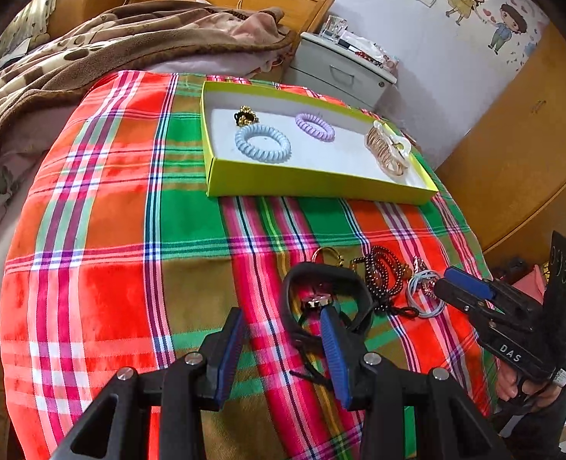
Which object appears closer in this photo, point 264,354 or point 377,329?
point 264,354

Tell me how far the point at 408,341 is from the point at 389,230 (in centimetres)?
11.0

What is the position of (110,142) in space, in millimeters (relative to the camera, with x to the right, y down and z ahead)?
(-152, -82, 159)

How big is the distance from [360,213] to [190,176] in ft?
0.505

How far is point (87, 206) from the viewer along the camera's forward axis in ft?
0.398

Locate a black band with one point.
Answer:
(324, 280)

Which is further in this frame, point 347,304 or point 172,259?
point 347,304

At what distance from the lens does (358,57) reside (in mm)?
692

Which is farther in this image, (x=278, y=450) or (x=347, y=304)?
(x=347, y=304)

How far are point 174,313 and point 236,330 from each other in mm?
39

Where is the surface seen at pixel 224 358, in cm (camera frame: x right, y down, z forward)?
(-2.2, 4.7, 7.6)

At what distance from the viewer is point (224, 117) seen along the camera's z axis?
0.752ft

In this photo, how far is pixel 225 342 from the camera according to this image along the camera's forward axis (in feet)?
0.278

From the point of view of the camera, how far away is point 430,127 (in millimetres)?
1119

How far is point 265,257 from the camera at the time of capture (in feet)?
0.491

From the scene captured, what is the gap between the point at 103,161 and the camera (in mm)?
146

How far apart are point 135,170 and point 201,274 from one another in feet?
0.334

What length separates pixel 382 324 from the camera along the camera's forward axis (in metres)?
0.154
